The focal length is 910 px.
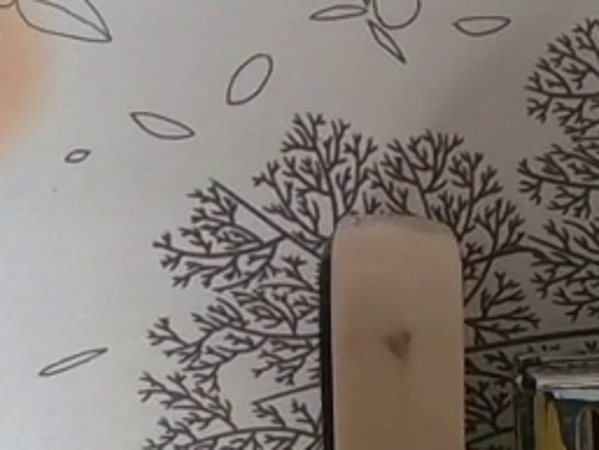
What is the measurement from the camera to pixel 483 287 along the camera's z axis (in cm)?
11.4

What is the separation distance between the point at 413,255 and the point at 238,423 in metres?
0.049

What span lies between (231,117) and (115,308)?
2.8 cm

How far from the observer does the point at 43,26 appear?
117 millimetres

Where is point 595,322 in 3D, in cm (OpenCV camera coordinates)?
(3.8, 1.2, 11.3)

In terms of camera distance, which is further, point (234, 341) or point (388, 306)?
point (234, 341)

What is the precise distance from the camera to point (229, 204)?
0.380 feet

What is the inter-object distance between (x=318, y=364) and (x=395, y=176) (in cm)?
2.6

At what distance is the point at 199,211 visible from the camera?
11.6 centimetres

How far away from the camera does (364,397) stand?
78mm

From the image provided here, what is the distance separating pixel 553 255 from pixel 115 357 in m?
0.057

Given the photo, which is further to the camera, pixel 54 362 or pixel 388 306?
pixel 54 362

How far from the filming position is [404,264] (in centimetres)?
7.8

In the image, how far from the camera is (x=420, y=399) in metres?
0.077

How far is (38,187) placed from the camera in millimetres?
118

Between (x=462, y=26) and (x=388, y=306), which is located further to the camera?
(x=462, y=26)

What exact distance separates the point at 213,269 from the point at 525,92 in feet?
0.147

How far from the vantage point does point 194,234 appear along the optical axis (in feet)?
0.382

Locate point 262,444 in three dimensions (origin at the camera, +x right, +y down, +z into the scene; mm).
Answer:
(-5, 28, 117)

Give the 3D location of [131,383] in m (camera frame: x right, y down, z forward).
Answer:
(-0.021, 0.020, 0.118)

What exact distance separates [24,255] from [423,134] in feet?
0.172
